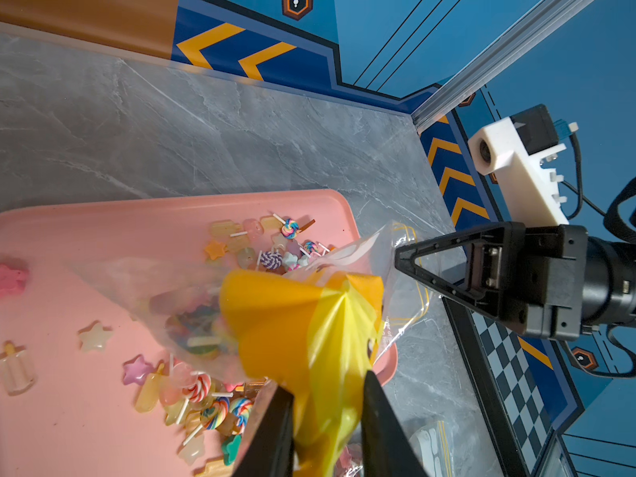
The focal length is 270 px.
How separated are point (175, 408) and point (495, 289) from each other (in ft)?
0.900

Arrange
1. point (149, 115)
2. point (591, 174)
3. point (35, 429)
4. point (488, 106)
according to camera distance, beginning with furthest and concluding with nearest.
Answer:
1. point (488, 106)
2. point (591, 174)
3. point (149, 115)
4. point (35, 429)

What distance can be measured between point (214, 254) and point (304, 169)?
0.619 feet

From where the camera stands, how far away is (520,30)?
0.494 m

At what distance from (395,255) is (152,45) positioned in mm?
387

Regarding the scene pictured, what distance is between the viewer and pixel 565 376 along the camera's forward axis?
540 millimetres

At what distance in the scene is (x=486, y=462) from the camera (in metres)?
0.430

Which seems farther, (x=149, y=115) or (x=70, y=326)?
(x=149, y=115)

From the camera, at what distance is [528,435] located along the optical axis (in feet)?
1.490

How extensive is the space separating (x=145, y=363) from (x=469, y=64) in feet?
2.456

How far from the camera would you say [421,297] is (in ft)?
0.689

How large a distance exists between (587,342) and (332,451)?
2.297 feet

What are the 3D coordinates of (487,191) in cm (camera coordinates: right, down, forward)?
(40.2, -10.5, 61.0)

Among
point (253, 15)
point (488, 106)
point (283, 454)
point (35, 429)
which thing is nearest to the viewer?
point (283, 454)

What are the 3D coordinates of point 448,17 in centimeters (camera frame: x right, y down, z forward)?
(22.5, -35.6, 44.3)

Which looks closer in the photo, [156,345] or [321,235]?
[156,345]

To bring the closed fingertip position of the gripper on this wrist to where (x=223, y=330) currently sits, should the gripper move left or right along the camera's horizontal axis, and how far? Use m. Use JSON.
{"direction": "left", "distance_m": 0.035}

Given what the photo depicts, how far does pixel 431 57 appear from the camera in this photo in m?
0.520

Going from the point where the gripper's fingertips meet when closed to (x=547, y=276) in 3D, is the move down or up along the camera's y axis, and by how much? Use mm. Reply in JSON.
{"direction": "up", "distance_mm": 28}

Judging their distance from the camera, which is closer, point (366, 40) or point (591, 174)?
point (366, 40)

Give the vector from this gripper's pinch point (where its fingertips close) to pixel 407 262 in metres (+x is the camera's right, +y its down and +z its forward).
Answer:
(0.066, -0.031, 0.112)

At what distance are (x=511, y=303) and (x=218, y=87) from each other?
408mm

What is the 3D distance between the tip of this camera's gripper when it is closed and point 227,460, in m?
0.216

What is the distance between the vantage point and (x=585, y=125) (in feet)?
1.531

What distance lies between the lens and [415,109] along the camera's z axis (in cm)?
68.1

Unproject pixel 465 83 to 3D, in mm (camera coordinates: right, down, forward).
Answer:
(338, -333, 590)

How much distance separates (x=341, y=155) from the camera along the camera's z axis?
46.8 cm
